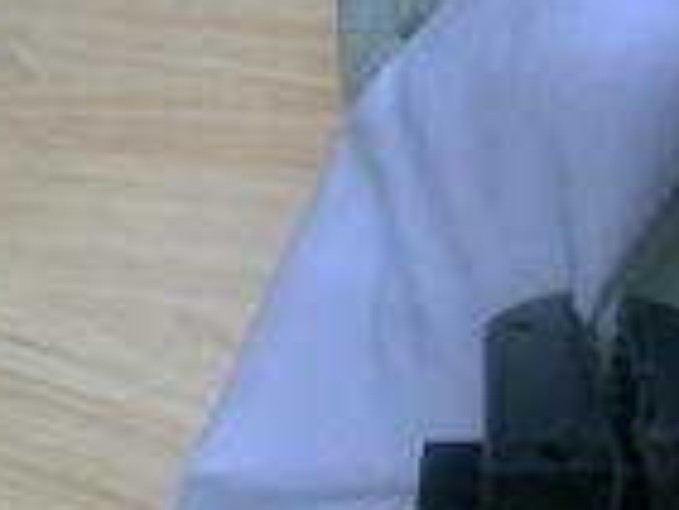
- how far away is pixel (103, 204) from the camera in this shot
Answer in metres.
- The depth is 0.240 m.
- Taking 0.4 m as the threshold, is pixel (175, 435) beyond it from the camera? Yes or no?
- no
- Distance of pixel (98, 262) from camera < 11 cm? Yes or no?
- no
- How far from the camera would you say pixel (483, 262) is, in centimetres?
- About 9.8 cm.
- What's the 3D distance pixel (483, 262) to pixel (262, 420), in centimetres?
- About 3.1 cm apart.
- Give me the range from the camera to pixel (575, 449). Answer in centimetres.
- I'd say 7.7 cm.
